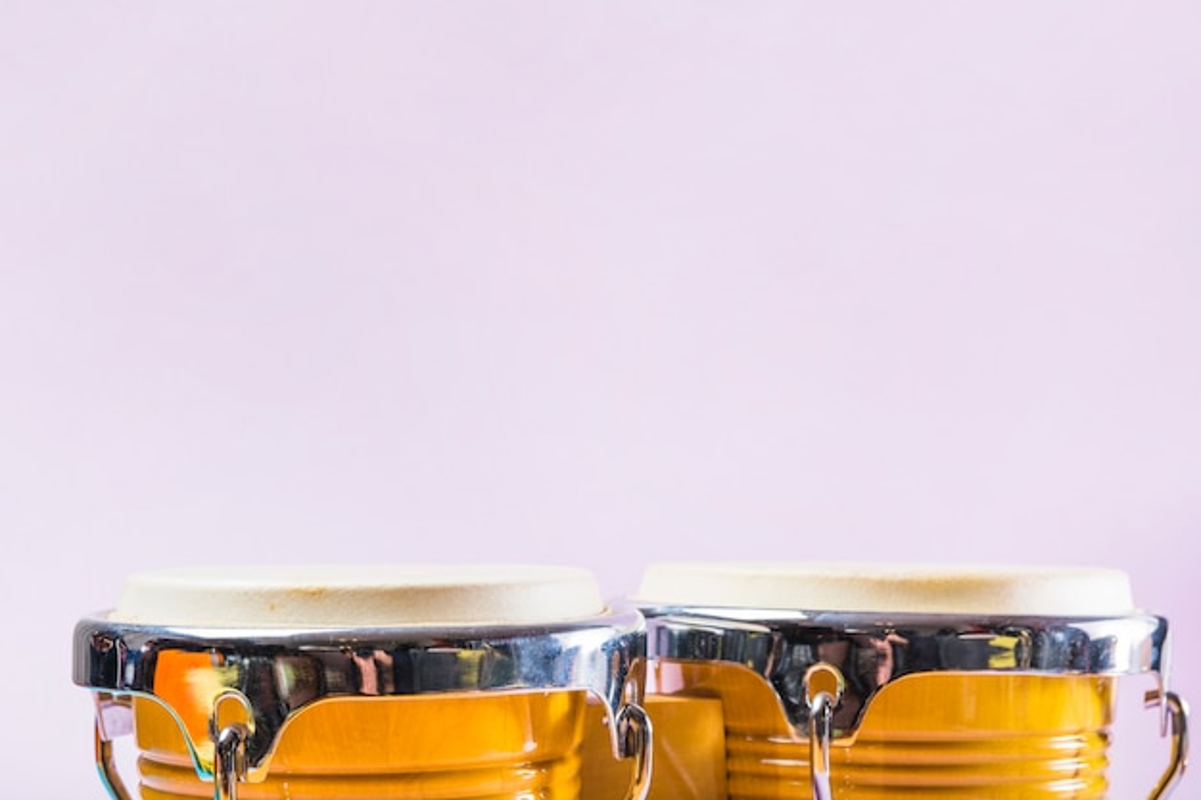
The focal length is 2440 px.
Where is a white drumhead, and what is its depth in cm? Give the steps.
Position in the image: (359, 595)
Endpoints: (121, 599), (597, 591)
Size in the image = sqrt((597 - 121)^2 + (599 - 591)^2) = 476 px
Actual size: about 16.8 cm
Distance from the camera = focal length * actual size / size in the image = 2440 * 16.8 / 476 = 86.1 cm
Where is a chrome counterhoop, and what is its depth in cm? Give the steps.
Position in the image: (367, 672)
Endpoints: (73, 678), (643, 666)
Size in the image = sqrt((643 - 73)^2 + (678 - 666)^2) = 570 px
Actual size: about 19.8 cm
Distance from the camera = focal length * actual size / size in the image = 2440 * 19.8 / 570 = 84.8 cm
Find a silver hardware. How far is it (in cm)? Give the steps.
Position in the image: (900, 649)
Endpoints: (647, 645), (1165, 645)
Size in the image = 1165 - 647 = 518 px
Actual size: about 20.6 cm
Distance from the camera = focal length * actual size / size in the image = 2440 * 20.6 / 518 = 97.0 cm
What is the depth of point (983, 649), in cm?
96.4
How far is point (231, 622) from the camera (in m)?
0.853
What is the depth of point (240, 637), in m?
0.839
